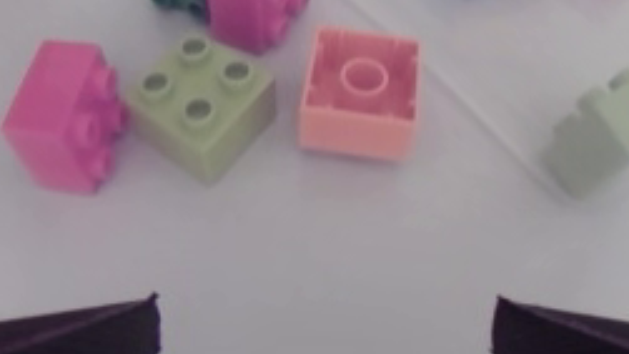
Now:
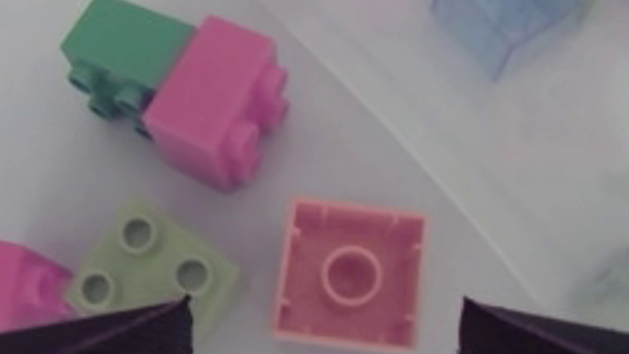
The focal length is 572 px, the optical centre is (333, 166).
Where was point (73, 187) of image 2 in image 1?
[128, 53]
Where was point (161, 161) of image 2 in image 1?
[204, 37]
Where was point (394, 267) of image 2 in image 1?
[398, 71]
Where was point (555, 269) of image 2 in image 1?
[528, 120]
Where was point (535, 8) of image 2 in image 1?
out of view
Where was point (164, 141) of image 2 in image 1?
out of view
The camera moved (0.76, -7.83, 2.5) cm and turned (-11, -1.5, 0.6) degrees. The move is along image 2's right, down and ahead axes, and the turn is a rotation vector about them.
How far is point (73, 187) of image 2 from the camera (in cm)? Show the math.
Match in image 1: (128, 53)
Lens distortion: too large to triangulate
Depth ≈ 15.0 cm
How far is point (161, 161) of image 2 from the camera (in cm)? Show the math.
Match in image 1: (204, 37)
Lens distortion: small
With the camera's turn undone = (204, 37) rotated by (11, 1.5, -0.6) degrees = (210, -83)
Parallax in y = -83 − 161 = -244 px
Pixels from centre = -83 − 166 = -249 px
Depth = (focal length × move down − pixels from centre × move ahead) ÷ parallax = (572 × (-7.83) − (-249) × 2.5) ÷ (-244) = (-4478.76 − (-622.5)) ÷ (-244) = -3856.26 ÷ (-244) = 15.8 cm
